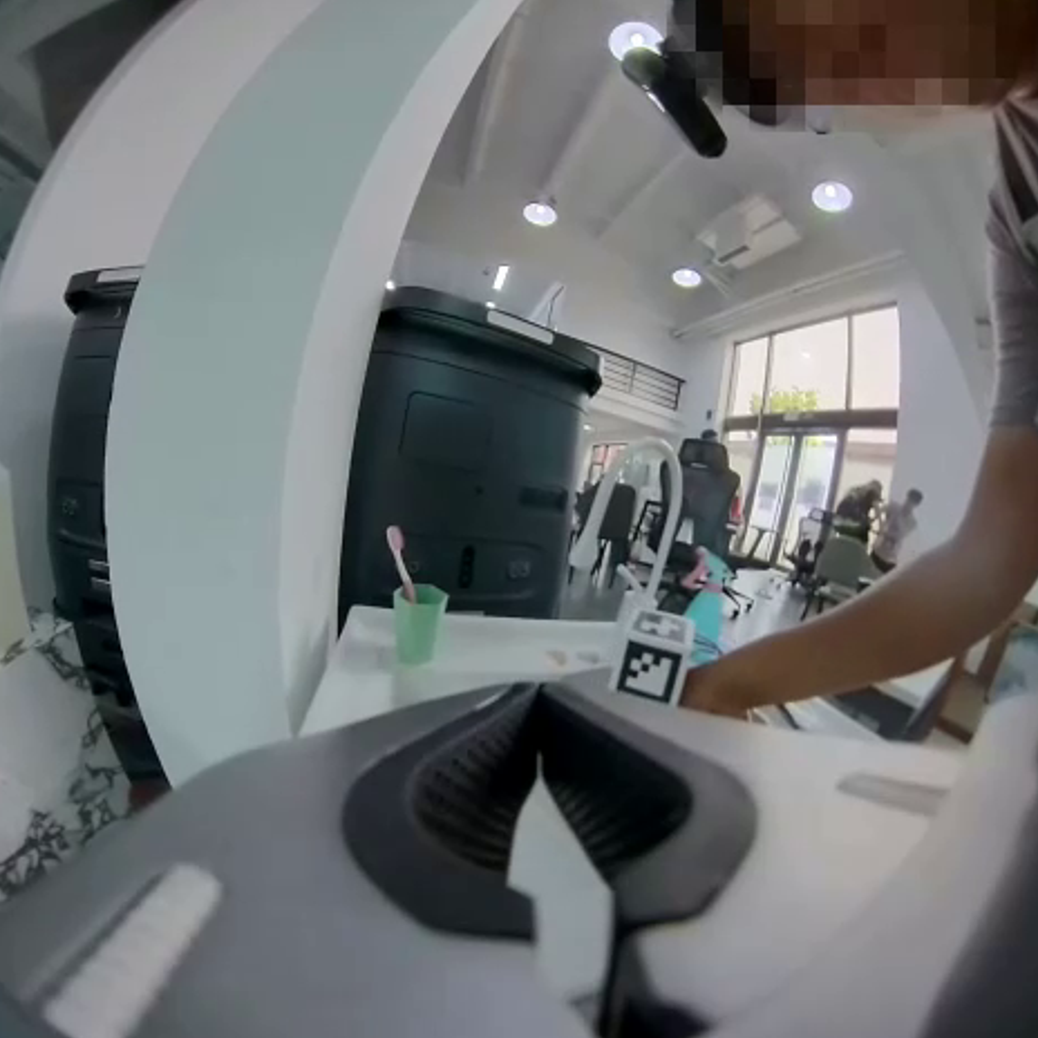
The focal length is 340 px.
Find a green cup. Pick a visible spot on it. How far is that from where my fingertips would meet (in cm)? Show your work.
Where the fingertips would meet: at (551, 669), depth ≈ 11.0 cm
Green cup: at (419, 623), depth ≈ 41.0 cm
Forward = object depth − fingertip depth = 41.0 − 11.0 = 30.0 cm
Right of the fingertips ≈ -14.8 cm
Down from the fingertips ≈ 8.5 cm
Distance = √(forward² + right² + down²) = √(30.0² + (-14.8)² + 8.5²) = 34.5 cm
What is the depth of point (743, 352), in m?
5.599
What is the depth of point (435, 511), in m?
0.619
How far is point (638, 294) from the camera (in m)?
5.667
